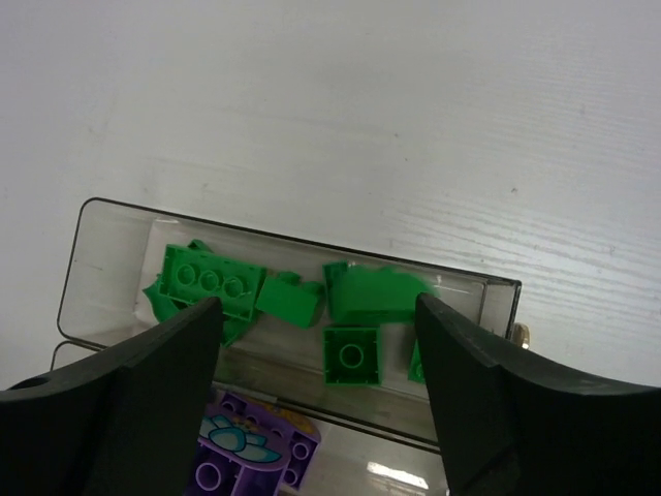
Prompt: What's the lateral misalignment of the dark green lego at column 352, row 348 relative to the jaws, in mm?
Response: 16 mm to the right

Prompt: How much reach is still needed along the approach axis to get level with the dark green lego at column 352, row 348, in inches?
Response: 0.8 in

